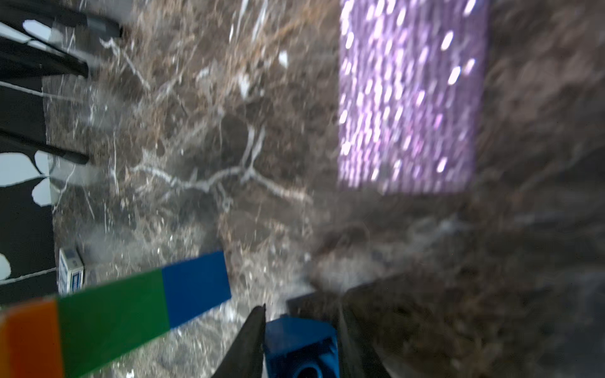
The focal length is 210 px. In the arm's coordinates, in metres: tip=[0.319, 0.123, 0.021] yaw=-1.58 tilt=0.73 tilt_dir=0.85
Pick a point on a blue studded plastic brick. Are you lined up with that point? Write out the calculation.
Blue studded plastic brick: at (299, 343)
Where the gripper would land if lowered vertically: (315, 303)
Offset right in the picture ~ 0.004 m
Offset up in the picture ~ -0.005 m
Picture right, in the arm's axes = (cos(yaw), sin(yaw)) = (cos(-1.58), sin(-1.58)) = (-0.009, -1.000)
Picture up, in the arm's axes = (-sin(yaw), cos(yaw)) = (1.000, -0.009)
Move = offset right * picture right + offset up * picture up = 0.004 * (-0.009, -1.000) + (-0.005) * (1.000, -0.009) = (-0.005, -0.004) m
Target = tip + move = (0.319, 0.123) + (-0.005, -0.004) = (0.314, 0.119) m
Length of the move = sqrt((-0.005)**2 + (-0.004)**2) = 0.006 m
Lined up (within 0.02 m)? 0.006 < 0.02, so yes
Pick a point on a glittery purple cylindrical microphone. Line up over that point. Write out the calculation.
Glittery purple cylindrical microphone: at (409, 99)
Where the gripper would land if lowered vertically: (315, 303)
Offset right in the picture ~ 0.041 m
Offset up in the picture ~ 0.084 m
Picture right, in the arm's axes = (cos(yaw), sin(yaw)) = (cos(-1.58), sin(-1.58)) = (-0.009, -1.000)
Picture up, in the arm's axes = (-sin(yaw), cos(yaw)) = (1.000, -0.009)
Move = offset right * picture right + offset up * picture up = 0.041 * (-0.009, -1.000) + 0.084 * (1.000, -0.009) = (0.084, -0.042) m
Target = tip + move = (0.319, 0.123) + (0.084, -0.042) = (0.403, 0.081) m
Length of the move = sqrt(0.084**2 + (-0.042)**2) = 0.094 m
Lined up to begin with (within 0.02 m)? 0.094 >= 0.02, so no
